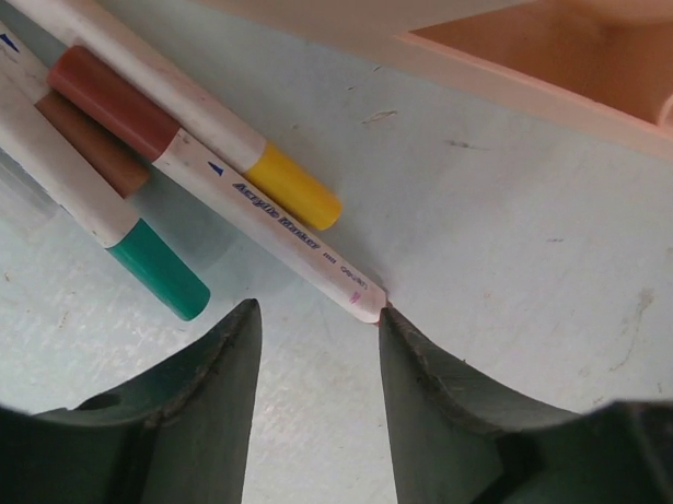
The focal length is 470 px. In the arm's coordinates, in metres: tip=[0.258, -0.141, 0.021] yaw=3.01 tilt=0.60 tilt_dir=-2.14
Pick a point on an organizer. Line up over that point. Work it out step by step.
Organizer: pixel (649, 71)
Spot straight below the gripper: (305, 300)
Offset right in the image ≈ 0.090 m
Offset up in the image ≈ 0.073 m
Image right, in the arm's axes = (cos(yaw), sin(yaw)) = (cos(3.01), sin(3.01)) = (-0.991, 0.131)
Image up, in the arm's axes = (-sin(yaw), cos(yaw)) = (-0.131, -0.991)
Move = offset right × image right + offset up × image up = 0.090 × (-0.991, 0.131) + 0.073 × (-0.131, -0.991) = (-0.099, -0.061) m
New position = tip + move = (0.258, -0.141) + (-0.099, -0.061) = (0.159, -0.202) m
Distance to move = √((-0.099)² + (-0.061)²) = 0.116 m
Lined up before the move (within 0.02 m)? 0.116 ≥ 0.02, so no
